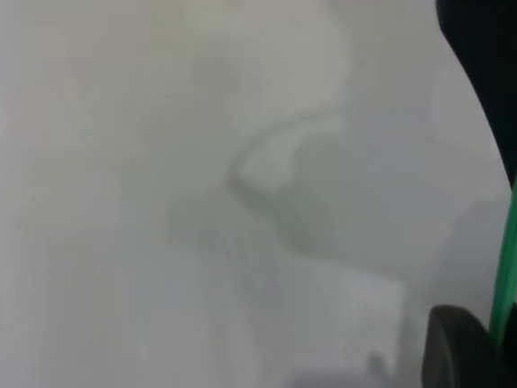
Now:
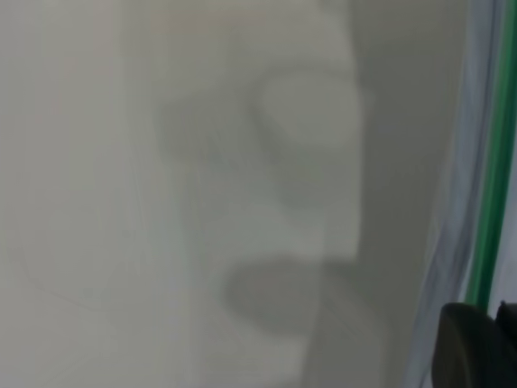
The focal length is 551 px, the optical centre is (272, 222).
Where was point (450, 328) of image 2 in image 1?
on the gripper
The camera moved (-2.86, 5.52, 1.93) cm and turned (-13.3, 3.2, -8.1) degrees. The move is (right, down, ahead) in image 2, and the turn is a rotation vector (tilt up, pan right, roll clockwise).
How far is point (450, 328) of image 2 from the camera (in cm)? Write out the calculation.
In image 1: it moves with the camera, so can't triangulate
Depth by eye ≈ 11.6 cm
